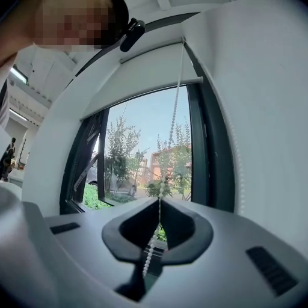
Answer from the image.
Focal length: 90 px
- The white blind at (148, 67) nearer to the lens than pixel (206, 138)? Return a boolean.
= False
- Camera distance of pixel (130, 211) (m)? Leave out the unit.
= 0.067
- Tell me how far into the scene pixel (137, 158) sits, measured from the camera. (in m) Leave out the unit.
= 0.518
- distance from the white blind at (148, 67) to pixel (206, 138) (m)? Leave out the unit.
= 0.543
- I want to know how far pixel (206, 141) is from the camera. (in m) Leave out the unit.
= 0.223
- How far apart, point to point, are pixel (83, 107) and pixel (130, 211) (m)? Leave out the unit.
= 0.767
